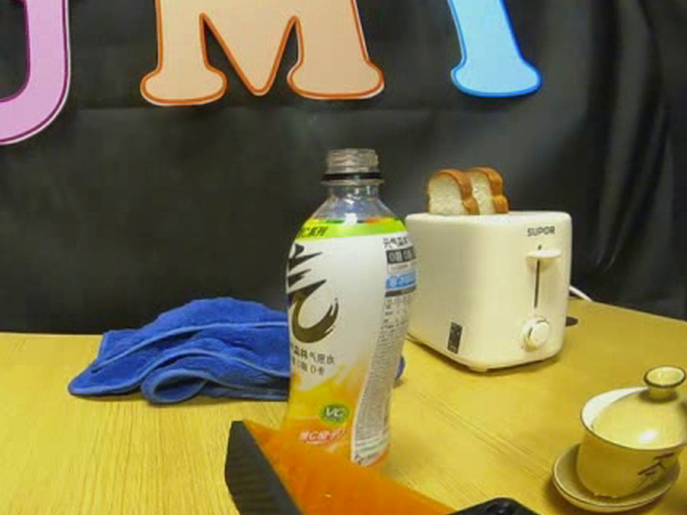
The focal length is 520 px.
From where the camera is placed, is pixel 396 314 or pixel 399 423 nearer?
pixel 396 314

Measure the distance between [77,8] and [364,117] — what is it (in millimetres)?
475

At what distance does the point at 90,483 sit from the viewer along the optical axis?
0.862 feet

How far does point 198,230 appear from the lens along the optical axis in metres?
0.708

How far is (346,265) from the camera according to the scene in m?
0.223

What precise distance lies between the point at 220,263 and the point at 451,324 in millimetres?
353

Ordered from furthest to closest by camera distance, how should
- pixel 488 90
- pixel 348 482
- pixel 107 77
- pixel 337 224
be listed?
pixel 488 90, pixel 107 77, pixel 337 224, pixel 348 482

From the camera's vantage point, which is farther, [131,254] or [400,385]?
[131,254]

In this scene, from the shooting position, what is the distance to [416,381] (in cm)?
51.4

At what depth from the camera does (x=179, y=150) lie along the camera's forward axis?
67.6 centimetres

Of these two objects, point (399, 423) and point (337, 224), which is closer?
point (337, 224)

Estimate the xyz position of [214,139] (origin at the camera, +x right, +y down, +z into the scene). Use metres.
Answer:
(-0.177, -0.190, 0.688)

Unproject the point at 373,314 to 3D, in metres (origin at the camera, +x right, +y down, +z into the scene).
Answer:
(0.014, 0.028, 0.227)

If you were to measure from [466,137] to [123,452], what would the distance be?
717mm

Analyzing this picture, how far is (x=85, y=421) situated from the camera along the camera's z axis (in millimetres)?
352

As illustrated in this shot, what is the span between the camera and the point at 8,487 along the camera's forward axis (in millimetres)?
236

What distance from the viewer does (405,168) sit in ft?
2.622

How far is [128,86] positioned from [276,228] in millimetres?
318

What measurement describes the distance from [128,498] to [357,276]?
7.81 inches

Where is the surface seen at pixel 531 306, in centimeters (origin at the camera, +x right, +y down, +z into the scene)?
(20.1, 5.9, 50.6)

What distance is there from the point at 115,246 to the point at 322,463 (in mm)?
640

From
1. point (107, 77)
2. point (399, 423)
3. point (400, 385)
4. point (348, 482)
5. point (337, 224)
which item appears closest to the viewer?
point (348, 482)

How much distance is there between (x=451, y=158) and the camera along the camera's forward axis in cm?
81.4
